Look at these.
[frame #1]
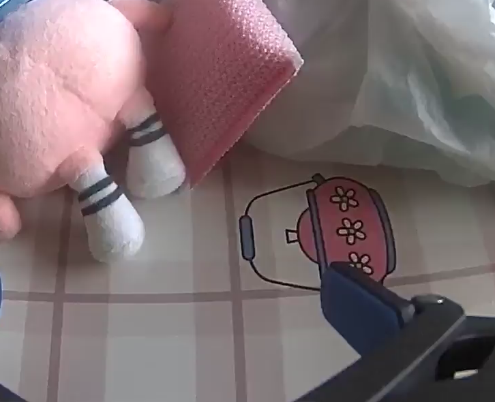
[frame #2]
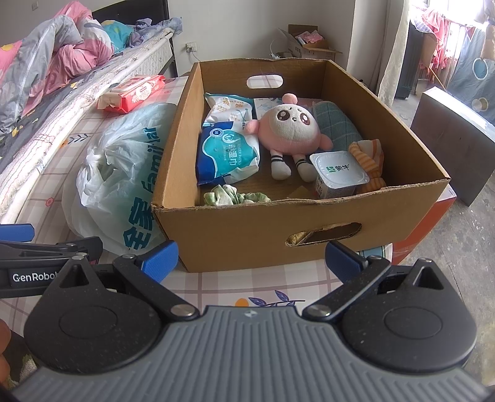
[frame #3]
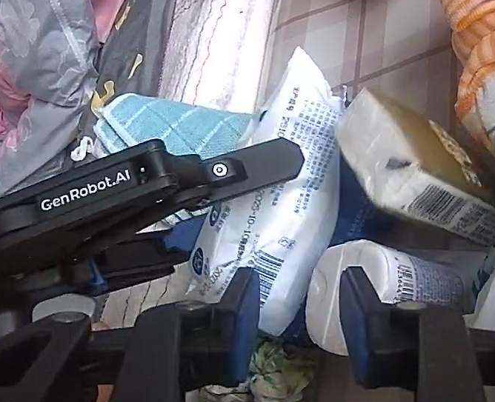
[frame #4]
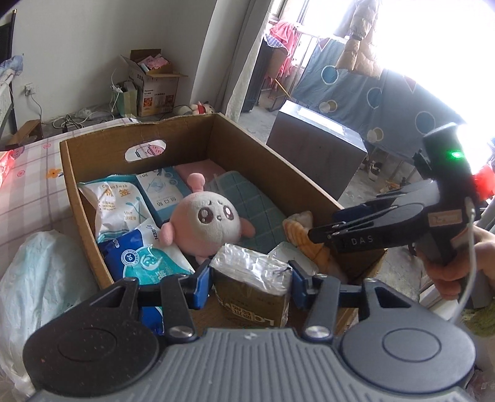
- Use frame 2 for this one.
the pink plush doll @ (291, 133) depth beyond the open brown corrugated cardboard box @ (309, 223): 0.133 m
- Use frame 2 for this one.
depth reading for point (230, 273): 0.246 m
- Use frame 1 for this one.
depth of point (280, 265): 0.234 m
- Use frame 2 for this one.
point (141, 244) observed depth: 0.223 m
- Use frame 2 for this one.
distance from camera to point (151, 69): 1.199 m
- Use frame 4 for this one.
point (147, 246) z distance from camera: 0.245 m
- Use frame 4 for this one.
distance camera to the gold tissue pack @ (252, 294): 0.118 m
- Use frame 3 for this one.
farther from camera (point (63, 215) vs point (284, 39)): point (284, 39)
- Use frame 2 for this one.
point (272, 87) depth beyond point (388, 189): 0.298 m
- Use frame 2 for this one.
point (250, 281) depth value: 0.240 m
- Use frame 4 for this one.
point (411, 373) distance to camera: 0.035 m
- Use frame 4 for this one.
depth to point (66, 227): 0.262 m
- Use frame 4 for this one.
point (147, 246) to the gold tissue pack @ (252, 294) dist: 0.175 m
